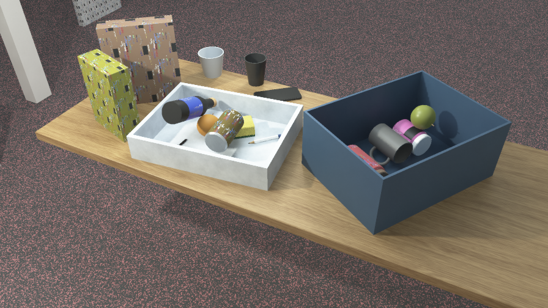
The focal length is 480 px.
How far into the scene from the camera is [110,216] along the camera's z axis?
199.6 cm

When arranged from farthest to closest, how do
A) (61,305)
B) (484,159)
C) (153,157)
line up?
(61,305)
(153,157)
(484,159)

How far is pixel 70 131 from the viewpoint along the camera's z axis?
1.43 m

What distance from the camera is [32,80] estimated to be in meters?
2.60

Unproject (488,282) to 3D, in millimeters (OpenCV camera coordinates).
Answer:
(445, 266, 999)

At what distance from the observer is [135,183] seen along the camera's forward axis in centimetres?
215.4

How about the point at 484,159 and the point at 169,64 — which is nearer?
the point at 484,159

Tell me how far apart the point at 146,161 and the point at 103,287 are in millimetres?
664

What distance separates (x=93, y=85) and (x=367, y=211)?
825 millimetres

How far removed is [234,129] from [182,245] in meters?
0.76

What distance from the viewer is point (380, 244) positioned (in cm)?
108.1

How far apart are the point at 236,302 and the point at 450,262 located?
0.85 meters

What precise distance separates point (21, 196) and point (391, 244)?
1.70 meters

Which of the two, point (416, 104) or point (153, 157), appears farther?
point (416, 104)

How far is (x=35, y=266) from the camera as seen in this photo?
5.895 ft

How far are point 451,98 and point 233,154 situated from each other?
60.5 cm

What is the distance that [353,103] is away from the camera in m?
1.27

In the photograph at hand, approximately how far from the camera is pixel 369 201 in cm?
107.1

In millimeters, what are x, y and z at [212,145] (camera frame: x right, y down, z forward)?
(-162, -23, 1265)

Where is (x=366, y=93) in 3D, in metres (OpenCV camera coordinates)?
(0.244, -0.160, 1.276)

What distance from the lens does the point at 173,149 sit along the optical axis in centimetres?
124.8

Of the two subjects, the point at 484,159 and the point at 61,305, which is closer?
the point at 484,159

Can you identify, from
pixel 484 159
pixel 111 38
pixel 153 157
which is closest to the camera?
pixel 484 159
